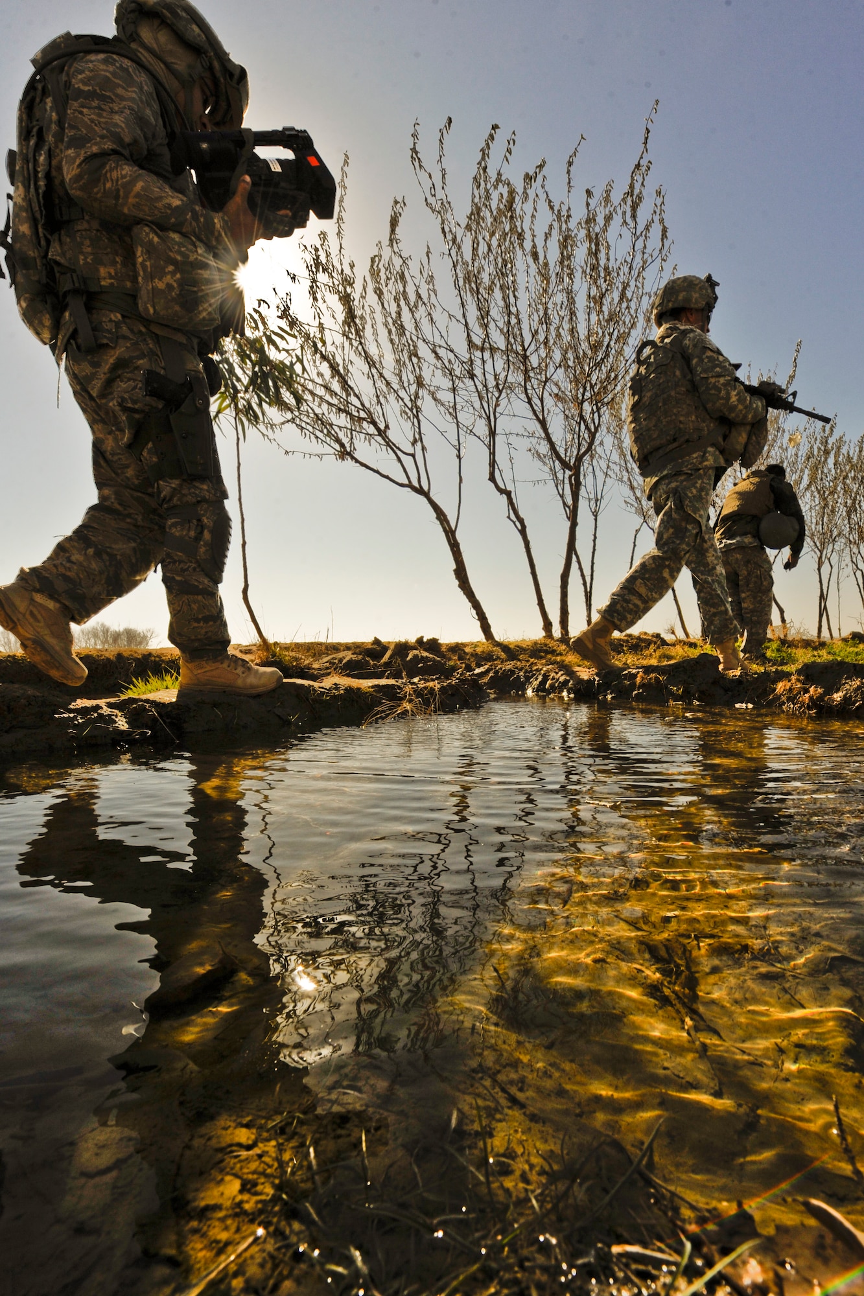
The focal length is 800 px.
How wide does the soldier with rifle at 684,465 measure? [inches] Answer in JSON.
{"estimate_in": 18.4}
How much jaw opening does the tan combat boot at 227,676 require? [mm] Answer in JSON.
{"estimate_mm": 118}
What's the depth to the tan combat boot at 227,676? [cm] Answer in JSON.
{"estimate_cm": 235.3}
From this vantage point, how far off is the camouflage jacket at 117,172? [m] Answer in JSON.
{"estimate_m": 1.907}
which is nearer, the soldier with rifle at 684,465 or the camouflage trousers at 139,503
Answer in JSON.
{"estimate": "camouflage trousers"}
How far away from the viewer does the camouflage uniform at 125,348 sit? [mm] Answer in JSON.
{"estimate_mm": 2047}
